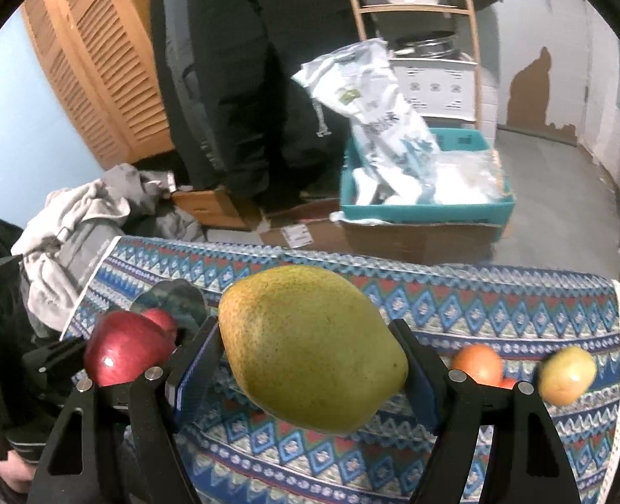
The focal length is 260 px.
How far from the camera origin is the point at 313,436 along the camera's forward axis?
24.8 centimetres

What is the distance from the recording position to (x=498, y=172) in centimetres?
35.6

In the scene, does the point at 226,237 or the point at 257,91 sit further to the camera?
the point at 226,237

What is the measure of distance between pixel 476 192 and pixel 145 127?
99.1 centimetres

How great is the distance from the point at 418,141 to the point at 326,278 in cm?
54.0

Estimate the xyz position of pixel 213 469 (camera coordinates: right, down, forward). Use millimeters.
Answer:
(-115, 262, 217)

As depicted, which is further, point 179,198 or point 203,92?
point 179,198

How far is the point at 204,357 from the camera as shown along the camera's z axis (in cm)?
8.5

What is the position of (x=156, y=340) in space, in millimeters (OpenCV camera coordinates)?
(-103, 59, 147)

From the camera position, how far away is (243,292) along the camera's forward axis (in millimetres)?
96

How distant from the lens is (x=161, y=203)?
0.960 meters

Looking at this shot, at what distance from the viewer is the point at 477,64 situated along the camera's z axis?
0.402 meters

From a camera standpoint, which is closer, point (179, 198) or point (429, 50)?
point (429, 50)

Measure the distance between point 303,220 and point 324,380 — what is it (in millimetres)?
759

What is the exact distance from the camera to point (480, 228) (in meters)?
0.439

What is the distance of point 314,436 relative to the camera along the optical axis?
24.8 centimetres

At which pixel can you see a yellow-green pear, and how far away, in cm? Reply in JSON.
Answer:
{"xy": [312, 349], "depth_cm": 7.9}

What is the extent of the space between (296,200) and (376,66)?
55.9 centimetres
